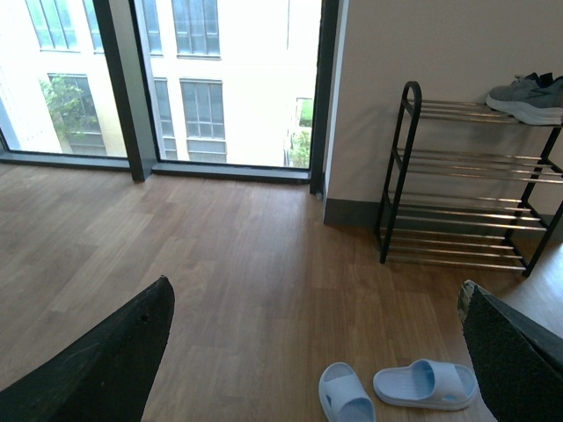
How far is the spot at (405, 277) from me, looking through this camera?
100.2 centimeters
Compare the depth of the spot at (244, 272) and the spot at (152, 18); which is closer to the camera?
the spot at (244, 272)
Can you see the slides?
yes
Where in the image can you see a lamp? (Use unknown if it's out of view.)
unknown
